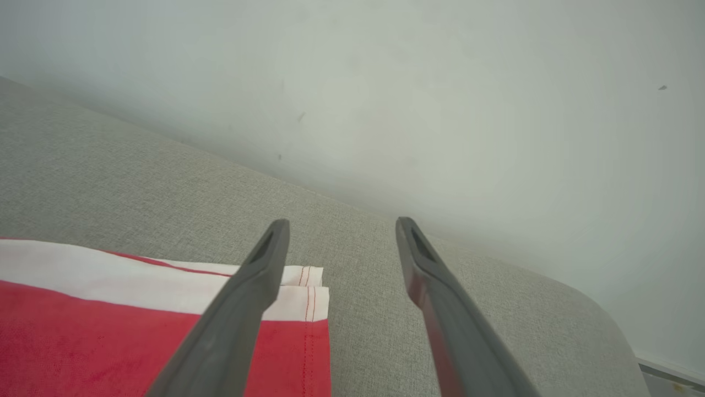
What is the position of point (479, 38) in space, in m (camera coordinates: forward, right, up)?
(0.283, 0.138, 0.194)

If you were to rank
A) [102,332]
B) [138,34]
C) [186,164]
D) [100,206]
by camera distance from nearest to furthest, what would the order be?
[102,332] < [100,206] < [186,164] < [138,34]

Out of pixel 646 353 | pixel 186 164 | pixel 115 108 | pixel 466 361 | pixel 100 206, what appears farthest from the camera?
pixel 646 353

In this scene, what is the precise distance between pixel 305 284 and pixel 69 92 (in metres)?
0.64

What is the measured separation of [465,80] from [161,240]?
0.35 m

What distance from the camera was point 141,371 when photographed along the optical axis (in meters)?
0.15

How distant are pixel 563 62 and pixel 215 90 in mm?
456

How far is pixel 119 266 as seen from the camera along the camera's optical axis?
168mm

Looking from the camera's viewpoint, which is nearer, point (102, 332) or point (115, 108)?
point (102, 332)

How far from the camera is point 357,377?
18.2 centimetres

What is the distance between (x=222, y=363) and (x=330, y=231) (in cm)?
20.4

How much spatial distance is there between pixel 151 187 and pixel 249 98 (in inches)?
8.63

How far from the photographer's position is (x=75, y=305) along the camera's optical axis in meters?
0.15

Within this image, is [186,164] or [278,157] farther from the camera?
[278,157]

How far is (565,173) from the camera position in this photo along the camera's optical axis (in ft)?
1.16

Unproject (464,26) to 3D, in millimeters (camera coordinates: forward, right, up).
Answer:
(279, 120, 205)

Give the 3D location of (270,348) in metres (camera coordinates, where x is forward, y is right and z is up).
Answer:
(0.173, -0.053, -0.084)

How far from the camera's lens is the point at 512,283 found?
0.28 m

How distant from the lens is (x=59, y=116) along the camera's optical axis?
0.934 feet

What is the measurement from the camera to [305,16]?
311 millimetres

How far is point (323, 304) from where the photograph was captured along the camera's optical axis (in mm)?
202

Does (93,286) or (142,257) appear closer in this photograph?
(93,286)

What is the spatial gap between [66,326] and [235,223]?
0.417 feet
